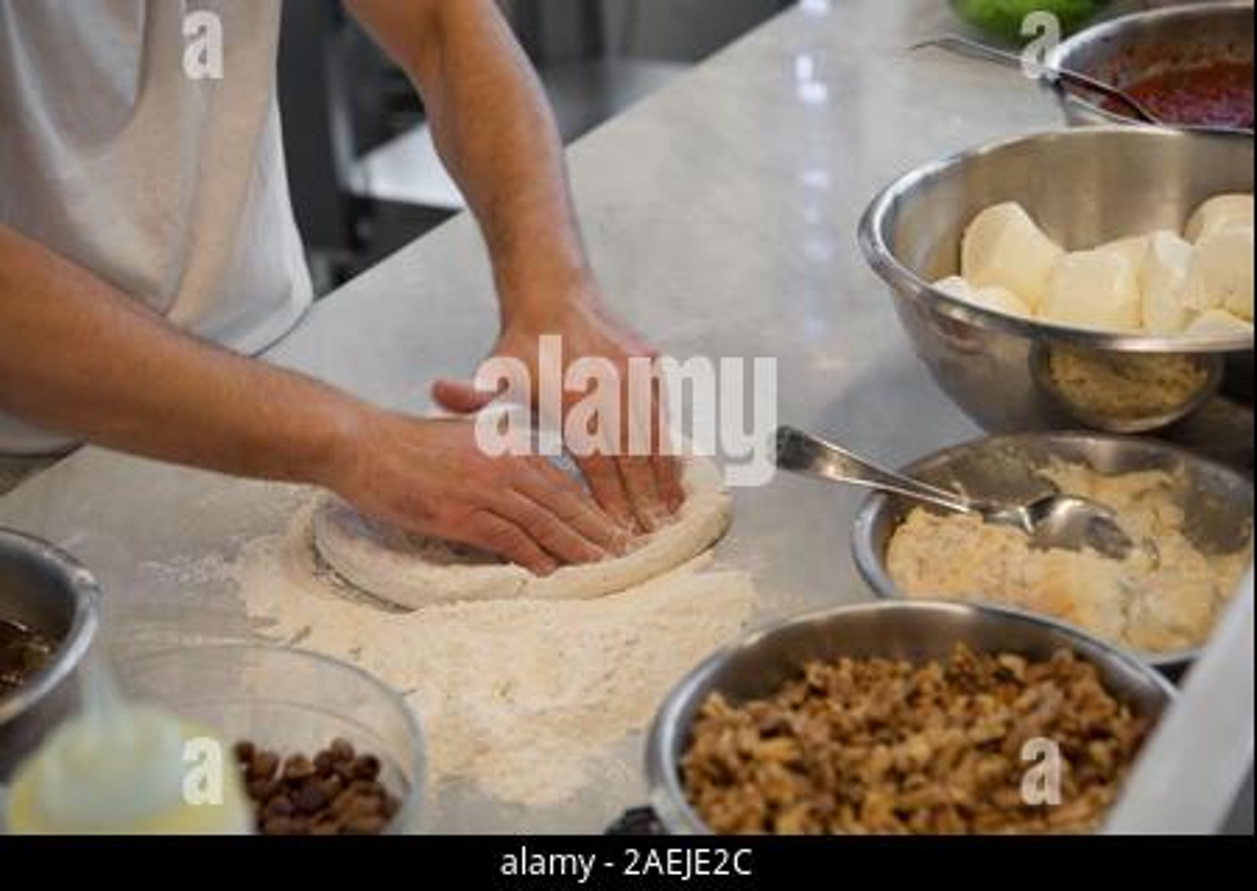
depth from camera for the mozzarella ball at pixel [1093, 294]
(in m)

Roughly 1.87 m

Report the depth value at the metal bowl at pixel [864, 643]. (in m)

Roughly 1.63 m

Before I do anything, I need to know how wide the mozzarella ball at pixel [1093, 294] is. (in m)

Roughly 0.05 m

